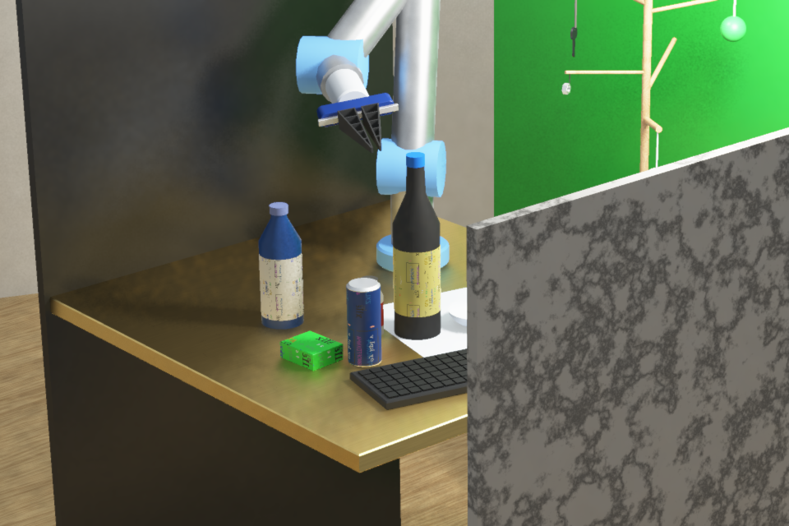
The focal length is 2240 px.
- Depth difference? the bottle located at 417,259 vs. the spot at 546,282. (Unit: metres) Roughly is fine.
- roughly 0.6 m
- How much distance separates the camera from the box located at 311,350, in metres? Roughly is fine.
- roughly 3.5 m
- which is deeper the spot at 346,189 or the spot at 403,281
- the spot at 346,189
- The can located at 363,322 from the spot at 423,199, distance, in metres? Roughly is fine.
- roughly 0.2 m
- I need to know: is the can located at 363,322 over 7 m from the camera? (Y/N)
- N
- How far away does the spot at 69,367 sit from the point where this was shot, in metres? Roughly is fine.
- roughly 3.9 m
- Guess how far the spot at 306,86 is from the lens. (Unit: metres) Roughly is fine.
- roughly 3.8 m
